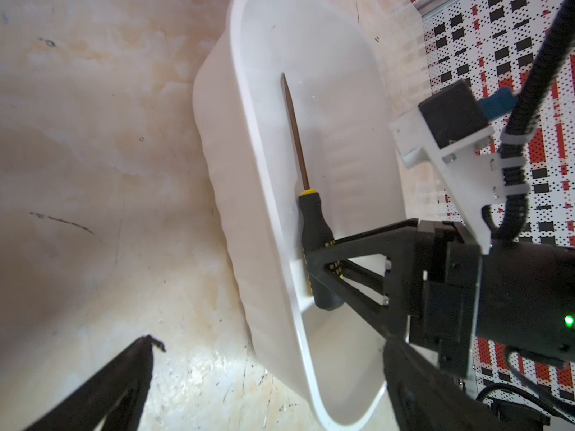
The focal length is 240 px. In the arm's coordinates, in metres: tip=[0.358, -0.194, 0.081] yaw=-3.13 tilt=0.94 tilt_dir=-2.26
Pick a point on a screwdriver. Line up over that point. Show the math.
Screwdriver: pixel (317, 234)
Where the gripper would land: (191, 321)
Gap right in the picture ≈ 0.097 m
Gap up in the picture ≈ 0.054 m
Picture right, in the arm's axes = (cos(yaw), sin(yaw)) = (cos(-3.13), sin(-3.13)) = (-1.000, -0.012)
Picture up, in the arm's axes = (-sin(yaw), cos(yaw)) = (0.012, -1.000)
Move = gap right × picture right + gap up × picture up = 0.097 × (-1.000, -0.012) + 0.054 × (0.012, -1.000) = (-0.096, -0.055) m
New position = tip + move = (0.358, -0.194) + (-0.096, -0.055) = (0.262, -0.249) m
Distance to move = √((-0.096)² + (-0.055)²) = 0.111 m
Lined up before the move (within 0.02 m)? 0.111 ≥ 0.02, so no
